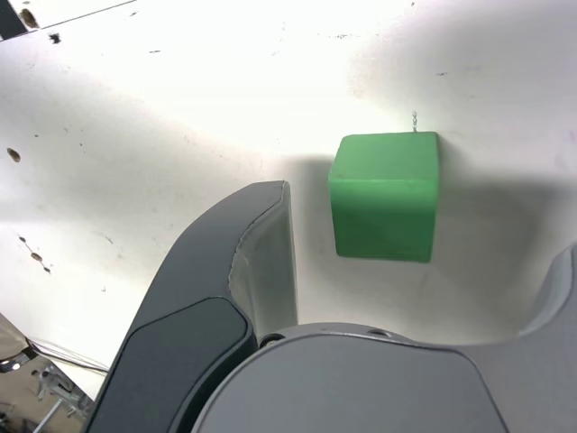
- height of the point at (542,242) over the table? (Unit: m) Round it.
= 0.00
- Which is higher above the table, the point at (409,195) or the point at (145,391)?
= point at (145,391)
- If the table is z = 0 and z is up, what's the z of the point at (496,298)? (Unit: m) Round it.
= 0.00
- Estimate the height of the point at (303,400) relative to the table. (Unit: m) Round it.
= 0.13
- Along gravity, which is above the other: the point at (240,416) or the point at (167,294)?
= point at (240,416)
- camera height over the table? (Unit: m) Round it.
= 0.15
